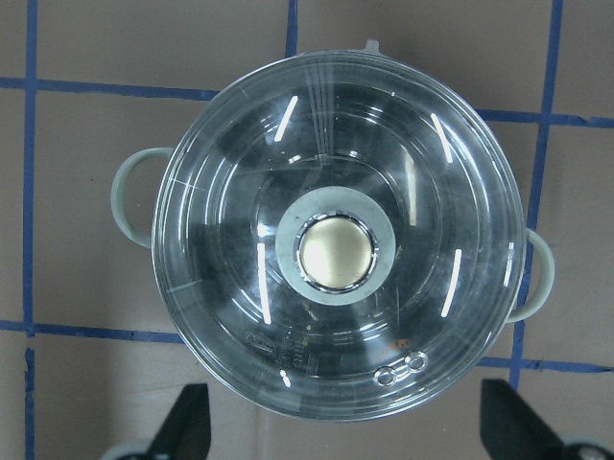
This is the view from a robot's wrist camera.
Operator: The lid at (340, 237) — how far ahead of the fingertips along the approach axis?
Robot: ~7.8 cm
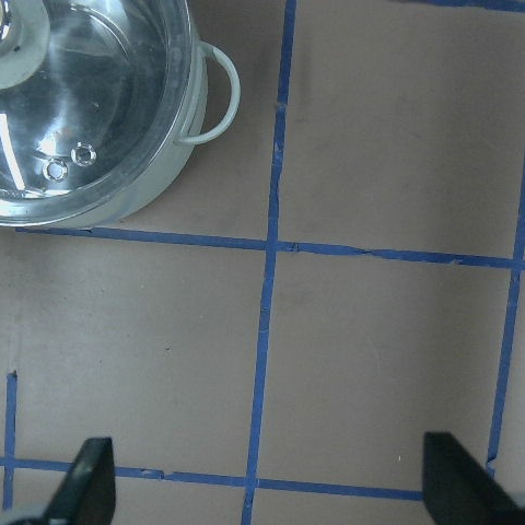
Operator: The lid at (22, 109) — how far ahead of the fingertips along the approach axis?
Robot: ~27.2 cm
